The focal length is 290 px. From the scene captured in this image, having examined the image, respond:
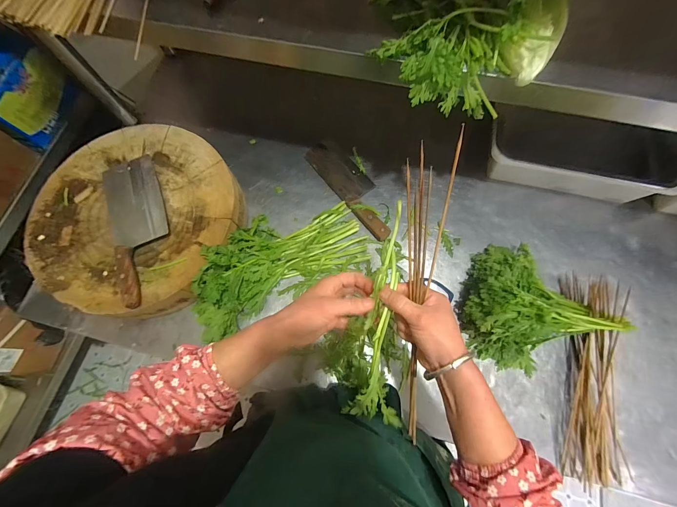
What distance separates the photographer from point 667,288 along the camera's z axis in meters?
0.581

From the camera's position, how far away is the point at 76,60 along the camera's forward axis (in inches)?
23.04

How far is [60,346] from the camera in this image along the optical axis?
1.119 meters

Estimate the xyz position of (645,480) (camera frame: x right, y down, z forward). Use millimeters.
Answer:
(513, 380, 491)

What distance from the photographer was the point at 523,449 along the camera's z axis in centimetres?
30.5

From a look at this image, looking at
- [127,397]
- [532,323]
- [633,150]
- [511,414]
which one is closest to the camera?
[127,397]

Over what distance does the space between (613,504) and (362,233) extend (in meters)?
1.415

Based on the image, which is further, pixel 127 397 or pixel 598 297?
pixel 598 297

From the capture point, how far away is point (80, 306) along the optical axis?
0.531 meters

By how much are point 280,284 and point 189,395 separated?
0.311 meters

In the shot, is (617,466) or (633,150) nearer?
(617,466)

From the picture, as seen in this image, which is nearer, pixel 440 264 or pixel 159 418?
pixel 159 418

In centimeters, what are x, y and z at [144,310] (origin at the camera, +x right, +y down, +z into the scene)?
(-36.0, 10.5, 54.5)

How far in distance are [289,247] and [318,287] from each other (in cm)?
27.3

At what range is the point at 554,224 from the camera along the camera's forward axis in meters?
0.640

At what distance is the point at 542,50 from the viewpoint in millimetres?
371

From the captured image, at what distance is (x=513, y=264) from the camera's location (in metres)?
0.535

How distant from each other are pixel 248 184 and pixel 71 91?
31.16 inches

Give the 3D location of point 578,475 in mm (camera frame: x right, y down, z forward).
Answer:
(407, 378, 499)

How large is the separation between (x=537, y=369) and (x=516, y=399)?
69 mm

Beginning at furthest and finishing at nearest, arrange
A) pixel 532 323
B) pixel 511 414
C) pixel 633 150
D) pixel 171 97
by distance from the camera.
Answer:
pixel 171 97 → pixel 633 150 → pixel 511 414 → pixel 532 323

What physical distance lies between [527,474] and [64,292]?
2.468ft

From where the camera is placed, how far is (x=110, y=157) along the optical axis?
2.070 feet
